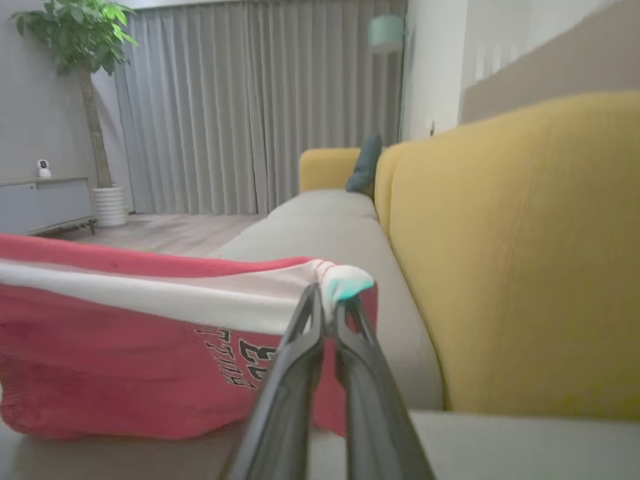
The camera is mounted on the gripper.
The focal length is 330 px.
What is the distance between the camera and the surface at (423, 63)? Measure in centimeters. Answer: About 237.1 centimeters
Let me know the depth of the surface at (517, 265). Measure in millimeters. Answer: About 357 millimeters
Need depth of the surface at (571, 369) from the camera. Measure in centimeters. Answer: About 35.5 centimeters
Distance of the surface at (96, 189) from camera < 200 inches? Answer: Yep
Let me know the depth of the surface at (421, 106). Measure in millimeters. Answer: About 2394 millimeters
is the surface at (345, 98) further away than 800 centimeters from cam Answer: Nope
